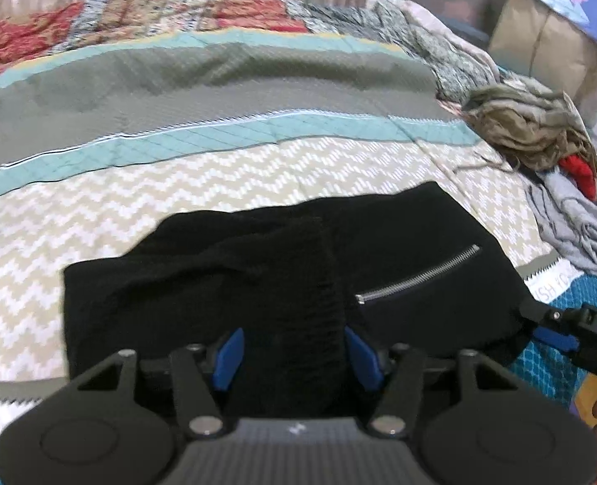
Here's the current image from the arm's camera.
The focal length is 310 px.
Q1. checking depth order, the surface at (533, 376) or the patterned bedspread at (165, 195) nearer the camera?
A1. The surface at (533, 376).

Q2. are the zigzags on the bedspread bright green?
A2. No, the zigzags are beige and white.

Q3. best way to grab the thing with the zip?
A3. Pinch a soft fold of the fabric away from the zip so the teeth don't snag.

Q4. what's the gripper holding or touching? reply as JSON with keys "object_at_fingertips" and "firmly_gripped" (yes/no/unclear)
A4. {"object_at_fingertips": "black cloth garment", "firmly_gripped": "unclear"}

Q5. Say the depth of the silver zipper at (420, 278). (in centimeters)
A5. 23.9 centimeters.

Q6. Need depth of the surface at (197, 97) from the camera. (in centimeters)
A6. 49.0 centimeters.

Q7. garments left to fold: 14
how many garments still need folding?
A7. 14 garments

